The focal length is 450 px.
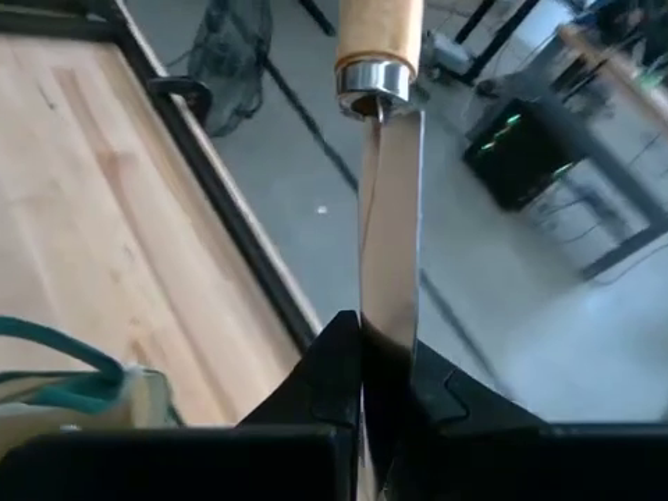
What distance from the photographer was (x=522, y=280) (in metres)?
2.407

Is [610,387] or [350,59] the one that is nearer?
[350,59]

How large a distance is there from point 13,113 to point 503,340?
1.999 m

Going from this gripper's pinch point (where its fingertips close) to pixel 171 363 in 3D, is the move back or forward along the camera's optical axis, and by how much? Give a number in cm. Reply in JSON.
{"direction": "forward", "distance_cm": 27.1}

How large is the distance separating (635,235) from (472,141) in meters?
1.114

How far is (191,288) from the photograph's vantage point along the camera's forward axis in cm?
43.1

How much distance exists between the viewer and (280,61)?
253.6 cm

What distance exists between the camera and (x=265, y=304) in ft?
1.518

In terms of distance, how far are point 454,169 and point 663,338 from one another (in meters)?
1.662

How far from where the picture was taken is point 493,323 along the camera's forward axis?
6.790 ft

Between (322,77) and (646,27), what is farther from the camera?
(646,27)

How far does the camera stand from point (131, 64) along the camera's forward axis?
1.882 ft

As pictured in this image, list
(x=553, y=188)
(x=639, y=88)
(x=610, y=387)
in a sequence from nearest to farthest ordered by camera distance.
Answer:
(x=610, y=387)
(x=639, y=88)
(x=553, y=188)

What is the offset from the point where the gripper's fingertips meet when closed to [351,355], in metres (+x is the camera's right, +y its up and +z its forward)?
(-0.005, 0.000, -0.030)

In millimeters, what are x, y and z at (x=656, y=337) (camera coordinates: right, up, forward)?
(1961, -530, 2760)

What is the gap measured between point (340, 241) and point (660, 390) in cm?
198.4

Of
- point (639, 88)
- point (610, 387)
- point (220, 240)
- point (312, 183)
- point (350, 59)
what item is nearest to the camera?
point (350, 59)

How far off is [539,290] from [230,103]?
6.011 feet

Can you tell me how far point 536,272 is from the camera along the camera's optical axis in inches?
99.54

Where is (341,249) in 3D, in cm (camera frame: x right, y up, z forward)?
(3.1, 0.3, 186.4)

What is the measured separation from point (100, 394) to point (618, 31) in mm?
3489

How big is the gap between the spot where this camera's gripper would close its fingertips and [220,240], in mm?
396

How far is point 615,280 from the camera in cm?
294.2

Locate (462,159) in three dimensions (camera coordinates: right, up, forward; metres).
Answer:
(0.826, 0.585, 2.913)

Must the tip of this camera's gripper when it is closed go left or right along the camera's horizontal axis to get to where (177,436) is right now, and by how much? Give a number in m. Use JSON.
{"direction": "left", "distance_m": 0.020}

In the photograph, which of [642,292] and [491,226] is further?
[642,292]

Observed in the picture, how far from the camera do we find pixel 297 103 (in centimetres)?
235.0
